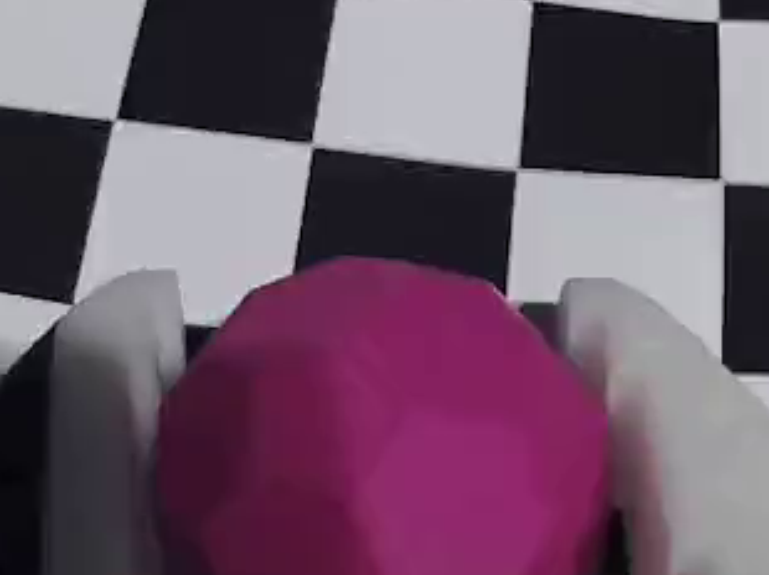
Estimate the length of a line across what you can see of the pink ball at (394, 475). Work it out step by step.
Physical size ≈ 3.2 cm
Edge pixels: (158, 461), (608, 489)
Size in the image = √((608 − 158)² + (489 − 461)²) = 451 px
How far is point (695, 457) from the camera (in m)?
0.087
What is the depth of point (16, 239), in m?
0.126
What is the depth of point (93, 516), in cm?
8.2
